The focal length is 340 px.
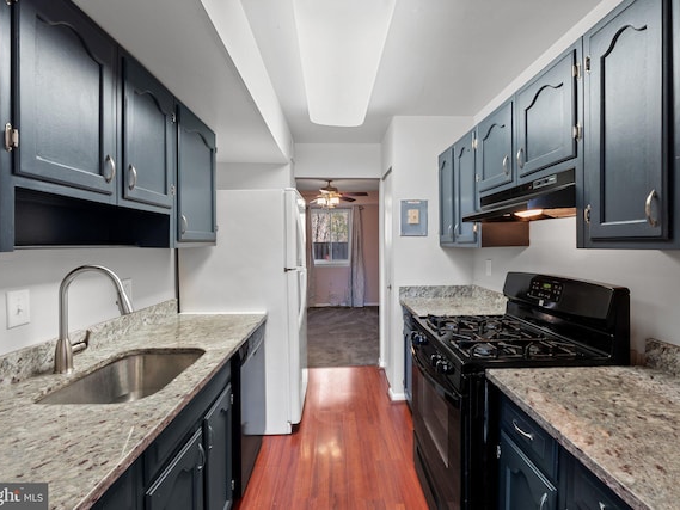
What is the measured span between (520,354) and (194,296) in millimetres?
1973

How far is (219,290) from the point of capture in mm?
2362

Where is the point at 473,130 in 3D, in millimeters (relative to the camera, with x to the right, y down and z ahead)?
(890, -824, 2264)

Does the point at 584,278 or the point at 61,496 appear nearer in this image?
the point at 61,496

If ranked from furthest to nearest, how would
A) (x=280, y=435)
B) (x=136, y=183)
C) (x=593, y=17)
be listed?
(x=280, y=435), (x=593, y=17), (x=136, y=183)

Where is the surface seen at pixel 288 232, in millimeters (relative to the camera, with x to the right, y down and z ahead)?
(-352, -158, 2394)

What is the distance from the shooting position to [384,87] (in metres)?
2.47

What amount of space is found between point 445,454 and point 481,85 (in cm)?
235

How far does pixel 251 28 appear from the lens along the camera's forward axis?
5.83 feet

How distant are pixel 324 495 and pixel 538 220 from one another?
199cm

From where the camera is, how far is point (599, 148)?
3.83 feet

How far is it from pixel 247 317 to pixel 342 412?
1.18m

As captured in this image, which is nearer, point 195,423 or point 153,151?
point 195,423

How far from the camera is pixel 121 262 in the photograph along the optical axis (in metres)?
1.76

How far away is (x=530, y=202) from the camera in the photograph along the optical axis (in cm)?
138

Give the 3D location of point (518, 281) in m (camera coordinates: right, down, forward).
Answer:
(1.04, 0.15, 1.99)

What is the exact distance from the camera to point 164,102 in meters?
1.58

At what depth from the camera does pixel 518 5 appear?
160 centimetres

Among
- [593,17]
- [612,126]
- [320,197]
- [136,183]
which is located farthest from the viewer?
[320,197]

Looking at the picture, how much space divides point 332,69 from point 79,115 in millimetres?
1606

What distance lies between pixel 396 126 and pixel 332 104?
1.98 feet

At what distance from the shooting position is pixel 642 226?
3.28 ft

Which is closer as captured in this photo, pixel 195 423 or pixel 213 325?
pixel 195 423
